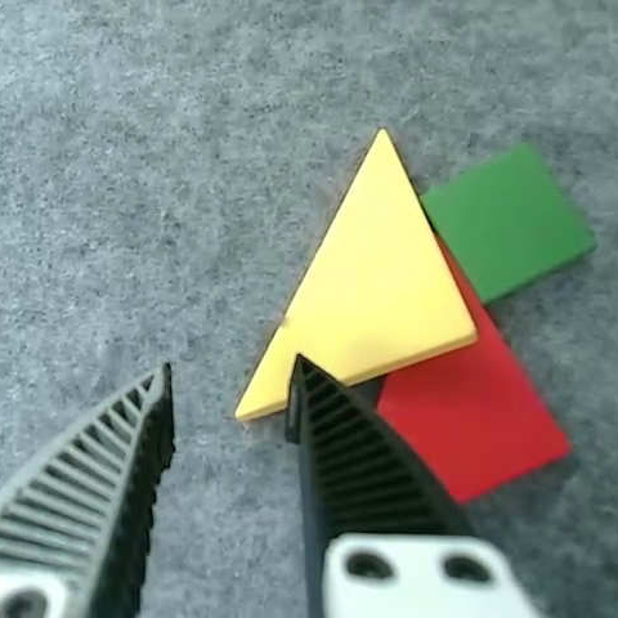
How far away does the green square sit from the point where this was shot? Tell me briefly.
Roughly 6.4 inches.
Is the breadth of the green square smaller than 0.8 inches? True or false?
false
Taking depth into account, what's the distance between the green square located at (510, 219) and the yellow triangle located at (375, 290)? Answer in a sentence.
They're about 1.7 inches apart.
